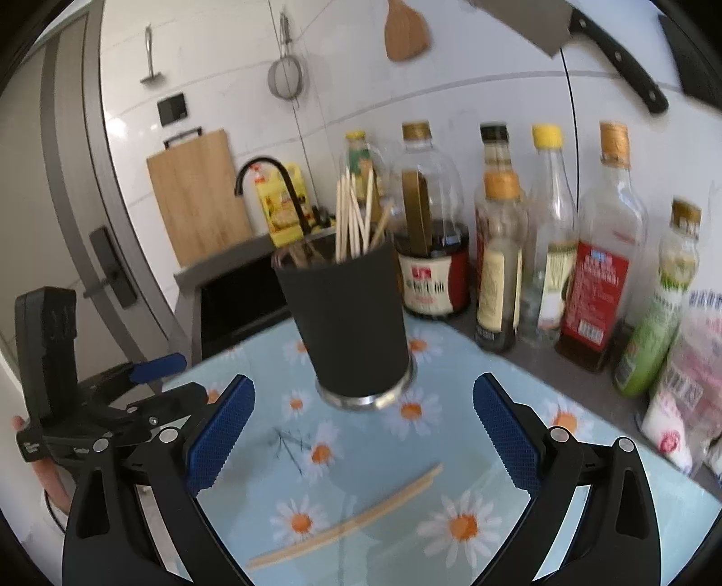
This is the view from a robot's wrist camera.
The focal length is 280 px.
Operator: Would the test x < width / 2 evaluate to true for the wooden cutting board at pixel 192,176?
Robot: yes
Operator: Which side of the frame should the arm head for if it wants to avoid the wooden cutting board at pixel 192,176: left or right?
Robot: right
